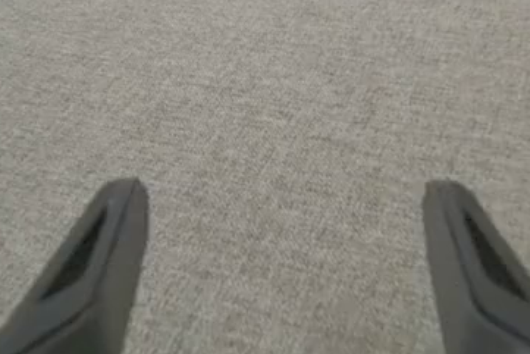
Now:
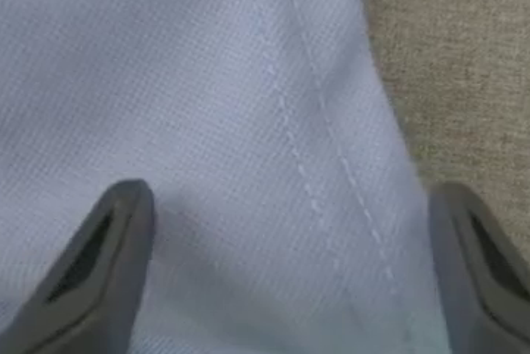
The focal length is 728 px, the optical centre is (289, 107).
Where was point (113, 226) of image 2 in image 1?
on the gripper
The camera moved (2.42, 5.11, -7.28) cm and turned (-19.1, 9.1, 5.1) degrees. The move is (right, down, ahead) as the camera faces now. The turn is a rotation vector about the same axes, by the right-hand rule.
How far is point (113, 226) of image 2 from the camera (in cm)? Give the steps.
Same point in image 1: it moves with the camera, so can't triangulate
Depth by eye ≈ 9.5 cm
